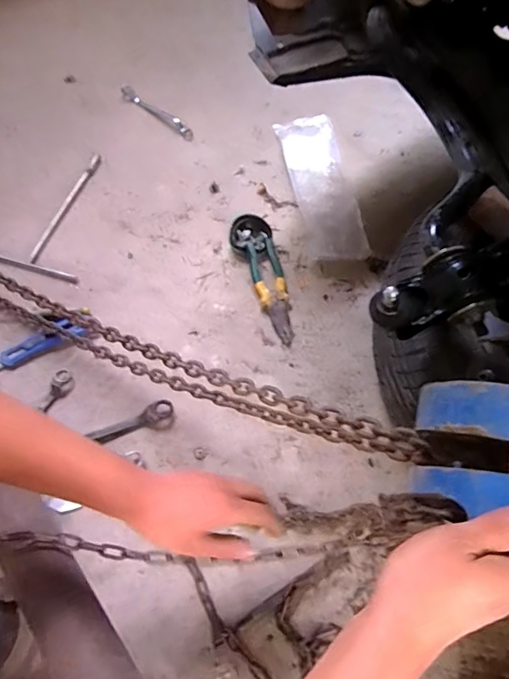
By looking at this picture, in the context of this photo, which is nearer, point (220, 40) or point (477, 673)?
point (477, 673)

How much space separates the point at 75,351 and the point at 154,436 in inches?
7.56

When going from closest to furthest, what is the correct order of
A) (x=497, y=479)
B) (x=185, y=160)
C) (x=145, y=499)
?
(x=497, y=479)
(x=145, y=499)
(x=185, y=160)

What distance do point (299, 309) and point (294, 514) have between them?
13.09 inches

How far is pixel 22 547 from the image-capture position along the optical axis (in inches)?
18.00

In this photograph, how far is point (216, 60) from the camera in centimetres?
114.7

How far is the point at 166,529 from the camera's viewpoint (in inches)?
15.60

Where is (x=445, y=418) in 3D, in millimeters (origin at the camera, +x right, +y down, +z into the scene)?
(147, 61, 340)

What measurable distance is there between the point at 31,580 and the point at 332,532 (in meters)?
0.360

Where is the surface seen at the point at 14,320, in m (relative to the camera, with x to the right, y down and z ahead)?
(-0.399, -0.031, 0.733)

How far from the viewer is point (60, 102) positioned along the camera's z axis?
1.016m

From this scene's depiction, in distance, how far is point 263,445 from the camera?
65.5 cm

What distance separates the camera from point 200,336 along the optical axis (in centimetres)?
74.0

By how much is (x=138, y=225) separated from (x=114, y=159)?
19.2cm

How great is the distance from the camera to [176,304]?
0.767 meters

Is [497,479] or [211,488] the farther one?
[211,488]

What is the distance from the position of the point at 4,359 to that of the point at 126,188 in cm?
40.8

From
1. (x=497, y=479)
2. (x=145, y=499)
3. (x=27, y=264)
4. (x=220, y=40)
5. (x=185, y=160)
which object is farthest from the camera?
(x=220, y=40)

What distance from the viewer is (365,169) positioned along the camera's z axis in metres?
0.946

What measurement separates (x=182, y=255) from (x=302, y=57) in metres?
0.370

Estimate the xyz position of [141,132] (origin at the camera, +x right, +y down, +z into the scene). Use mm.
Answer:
(-251, -459, 979)

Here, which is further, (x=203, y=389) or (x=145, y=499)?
(x=203, y=389)

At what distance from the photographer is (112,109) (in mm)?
1002
